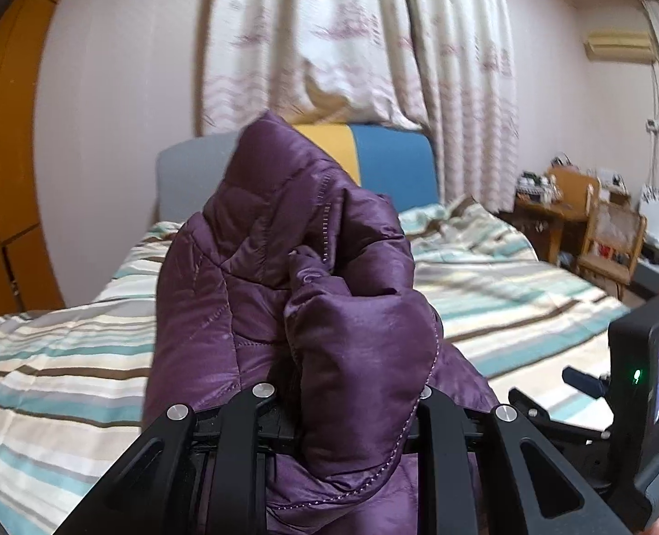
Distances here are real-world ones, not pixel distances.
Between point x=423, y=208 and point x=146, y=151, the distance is 1.222 m.
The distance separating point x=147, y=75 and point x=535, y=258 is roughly 1.672 m.
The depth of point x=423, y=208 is 1.080 m.
